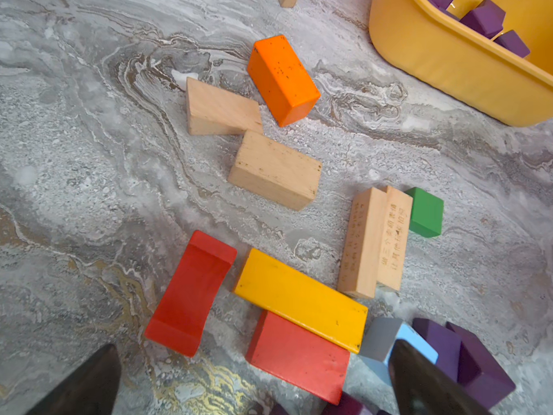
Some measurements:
Does the ray from the fingers go within 0.017 metres of the yellow block at pixel <271, 285>?

no

Does the ray from the fingers go within 0.03 metres of the red arch block at pixel <175, 327>?

no

Does the ray from the fingers go within 0.03 metres of the orange block at pixel <276, 70>?

no

how to center the jaws on the yellow storage bin at pixel <521, 91>? left or right, up or down, how much
Measure in metres.

Just 0.253 metres right and 0.055 metres up.

What is the depth value of the orange block at pixel <276, 70>? Measure in metres.

The orange block at pixel <276, 70> sits about 0.212 metres away.

Quick check: fingertips to the red arch block at pixel <175, 327>, along the approach axis, how far? Measure in metres.

Approximately 0.039 metres.

